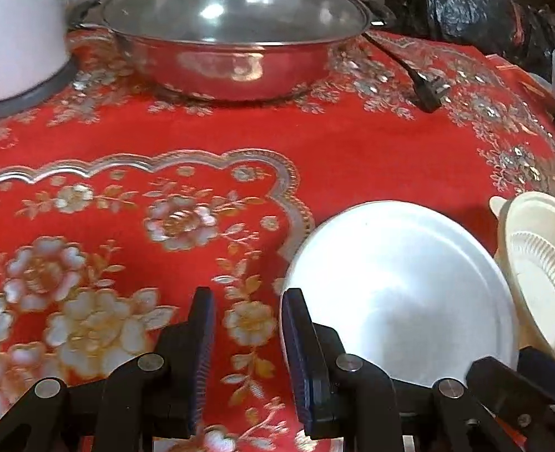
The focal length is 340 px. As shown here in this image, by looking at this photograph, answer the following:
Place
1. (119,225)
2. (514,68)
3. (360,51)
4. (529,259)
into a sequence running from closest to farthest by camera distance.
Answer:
(119,225) → (529,259) → (360,51) → (514,68)

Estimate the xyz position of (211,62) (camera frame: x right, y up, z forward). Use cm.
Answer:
(-4.7, 12.1, 23.1)

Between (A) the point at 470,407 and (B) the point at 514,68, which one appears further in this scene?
(B) the point at 514,68

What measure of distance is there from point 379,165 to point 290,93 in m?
0.101

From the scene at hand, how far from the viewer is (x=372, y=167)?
0.267 m

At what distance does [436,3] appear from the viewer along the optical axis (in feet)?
1.666

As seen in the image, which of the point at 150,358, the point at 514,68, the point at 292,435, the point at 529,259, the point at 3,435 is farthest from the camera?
the point at 514,68

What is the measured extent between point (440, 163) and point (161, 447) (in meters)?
0.301

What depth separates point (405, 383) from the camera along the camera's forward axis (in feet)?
0.251

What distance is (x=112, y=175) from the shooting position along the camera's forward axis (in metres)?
0.230

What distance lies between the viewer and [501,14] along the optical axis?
53.6 centimetres

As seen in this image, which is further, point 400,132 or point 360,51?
point 360,51

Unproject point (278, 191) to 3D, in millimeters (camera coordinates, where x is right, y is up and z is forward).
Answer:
(1, 24, 239)

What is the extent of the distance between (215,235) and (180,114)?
0.129 m

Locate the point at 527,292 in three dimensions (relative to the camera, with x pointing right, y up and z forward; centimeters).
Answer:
(19.8, -5.2, 21.4)

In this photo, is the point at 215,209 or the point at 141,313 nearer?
the point at 141,313

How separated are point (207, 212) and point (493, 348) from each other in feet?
0.635

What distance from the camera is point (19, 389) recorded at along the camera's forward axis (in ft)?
0.439

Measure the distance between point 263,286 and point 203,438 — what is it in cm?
9.2

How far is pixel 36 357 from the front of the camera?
0.147m

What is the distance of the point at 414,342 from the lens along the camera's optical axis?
0.580 feet

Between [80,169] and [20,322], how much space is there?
126 millimetres

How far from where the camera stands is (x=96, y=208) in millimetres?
211
